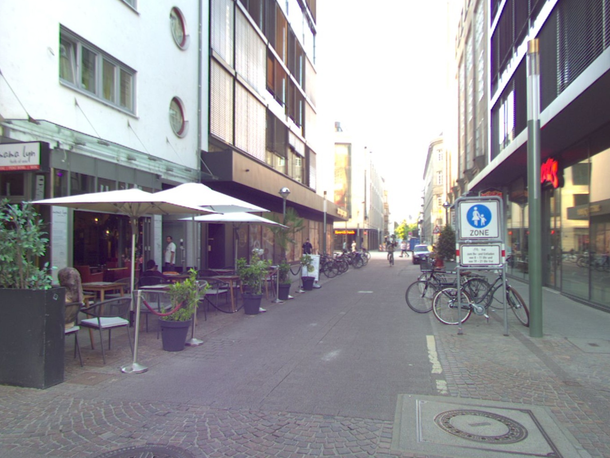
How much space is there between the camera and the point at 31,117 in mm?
8247

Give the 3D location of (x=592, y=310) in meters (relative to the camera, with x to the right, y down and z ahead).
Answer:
(5.92, 1.64, 9.85)

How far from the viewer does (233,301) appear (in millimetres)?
12358

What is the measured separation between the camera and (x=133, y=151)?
12537mm

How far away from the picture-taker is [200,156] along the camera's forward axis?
16211 mm

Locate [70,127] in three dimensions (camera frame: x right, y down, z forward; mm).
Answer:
(-5185, -2184, 10125)

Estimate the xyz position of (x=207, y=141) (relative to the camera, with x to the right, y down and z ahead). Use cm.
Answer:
(-357, -307, 1682)

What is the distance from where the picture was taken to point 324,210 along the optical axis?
90.6ft

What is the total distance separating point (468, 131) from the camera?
33.9 m

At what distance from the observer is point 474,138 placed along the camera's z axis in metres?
30.0

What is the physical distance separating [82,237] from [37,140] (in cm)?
979

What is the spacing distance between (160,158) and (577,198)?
36.6ft

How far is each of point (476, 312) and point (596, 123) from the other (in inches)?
195

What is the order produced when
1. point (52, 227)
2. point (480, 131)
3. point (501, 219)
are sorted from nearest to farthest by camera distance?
point (501, 219) < point (52, 227) < point (480, 131)

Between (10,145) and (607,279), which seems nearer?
(10,145)

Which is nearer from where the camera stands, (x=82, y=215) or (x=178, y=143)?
(x=178, y=143)

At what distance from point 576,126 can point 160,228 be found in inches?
432

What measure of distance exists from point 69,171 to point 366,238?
69300 millimetres

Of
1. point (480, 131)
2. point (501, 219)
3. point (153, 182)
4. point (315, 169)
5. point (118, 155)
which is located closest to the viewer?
point (501, 219)

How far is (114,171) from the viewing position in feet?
38.4

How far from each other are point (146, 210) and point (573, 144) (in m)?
10.4

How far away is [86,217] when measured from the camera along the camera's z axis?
56.1ft
